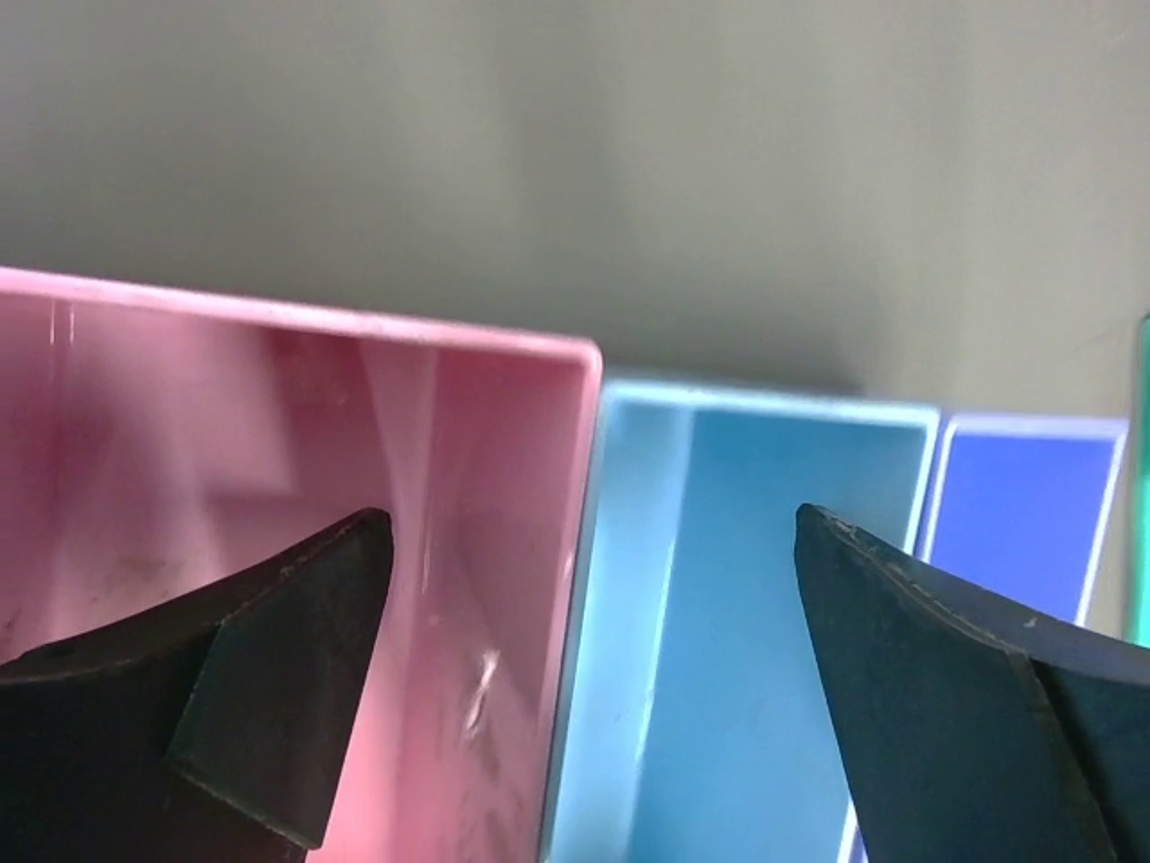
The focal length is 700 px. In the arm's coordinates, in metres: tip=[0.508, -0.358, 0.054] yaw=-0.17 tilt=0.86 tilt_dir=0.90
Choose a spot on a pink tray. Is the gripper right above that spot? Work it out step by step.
Pink tray: at (189, 432)
Where the gripper would land: (538, 498)
Gap right in the picture ≈ -0.073 m
Gap up in the picture ≈ 0.022 m
Picture right, in the arm's axes = (cos(yaw), sin(yaw)) = (cos(-0.17), sin(-0.17)) = (0.986, -0.169)
Picture up, in the arm's axes = (-sin(yaw), cos(yaw)) = (0.169, 0.986)
Move = gap right * picture right + gap up * picture up = -0.073 * (0.986, -0.169) + 0.022 * (0.169, 0.986) = (-0.068, 0.034) m
New position = tip + move = (0.508, -0.358) + (-0.068, 0.034) = (0.440, -0.324) m
Distance to move = sqrt((-0.068)^2 + 0.034^2) = 0.076 m
Lined up (within 0.02 m)? 0.076 >= 0.02, so no
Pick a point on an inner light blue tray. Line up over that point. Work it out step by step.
Inner light blue tray: at (696, 754)
Where the gripper would land: (538, 498)
Gap right in the picture ≈ 0.039 m
Gap up in the picture ≈ -0.072 m
Picture right, in the arm's axes = (cos(yaw), sin(yaw)) = (cos(-0.17), sin(-0.17)) = (0.986, -0.169)
Picture up, in the arm's axes = (-sin(yaw), cos(yaw)) = (0.169, 0.986)
Move = gap right * picture right + gap up * picture up = 0.039 * (0.986, -0.169) + (-0.072) * (0.169, 0.986) = (0.026, -0.078) m
New position = tip + move = (0.508, -0.358) + (0.026, -0.078) = (0.534, -0.436) m
Distance to move = sqrt(0.026^2 + (-0.078)^2) = 0.082 m
Lined up before the move (within 0.02 m)? 0.082 >= 0.02, so no
